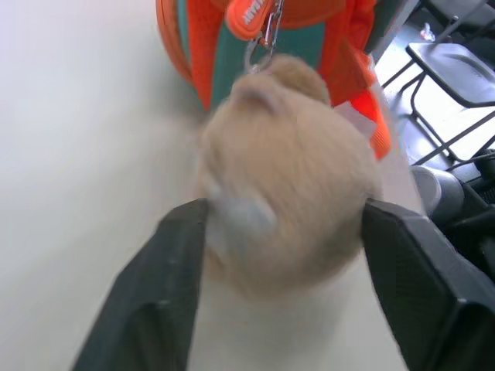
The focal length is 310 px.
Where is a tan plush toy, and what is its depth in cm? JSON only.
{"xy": [288, 179], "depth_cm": 8.8}
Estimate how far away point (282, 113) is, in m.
0.10
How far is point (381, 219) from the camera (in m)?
0.08
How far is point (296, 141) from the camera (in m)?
0.09
